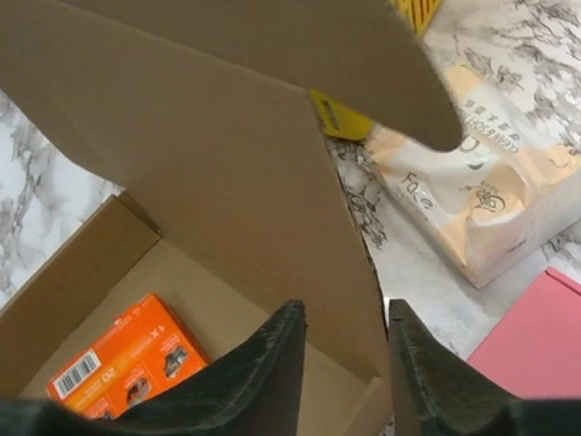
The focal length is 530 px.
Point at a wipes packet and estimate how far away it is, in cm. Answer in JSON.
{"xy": [491, 199], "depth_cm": 32.3}
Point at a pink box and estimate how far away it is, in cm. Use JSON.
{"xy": [563, 343], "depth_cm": 30.3}
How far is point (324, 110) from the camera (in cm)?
41.8
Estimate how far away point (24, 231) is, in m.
0.505
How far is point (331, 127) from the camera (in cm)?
43.7
